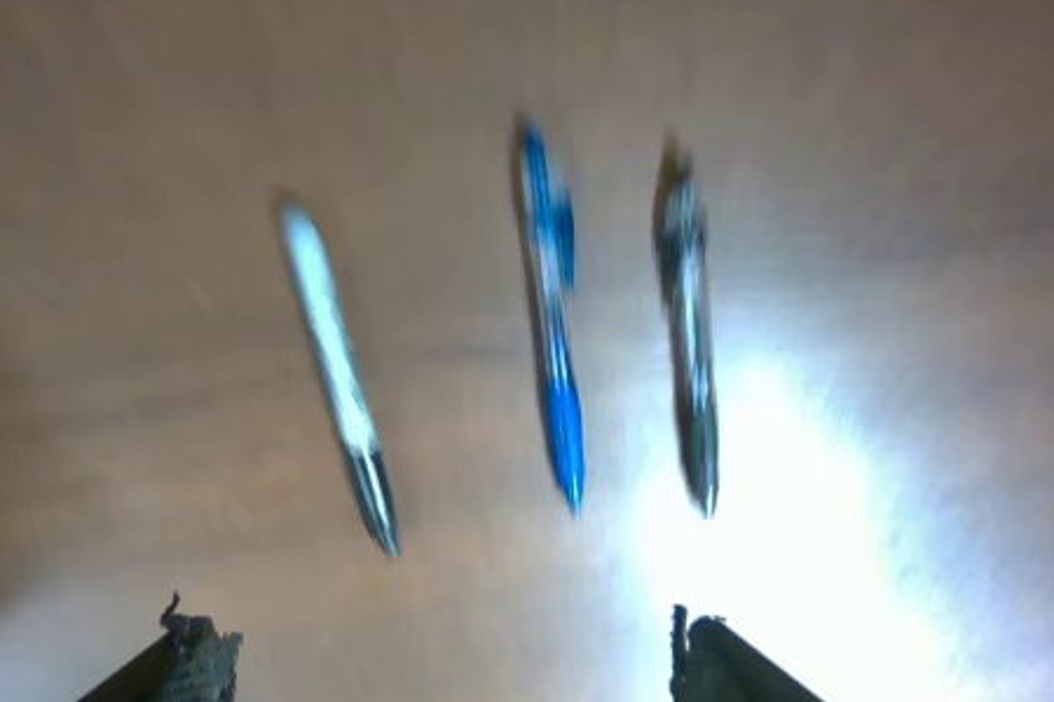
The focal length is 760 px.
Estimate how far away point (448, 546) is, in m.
0.318
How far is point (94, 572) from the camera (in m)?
0.314
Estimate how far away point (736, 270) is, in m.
0.277
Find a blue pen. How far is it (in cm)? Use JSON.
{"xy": [546, 200], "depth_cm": 26.1}
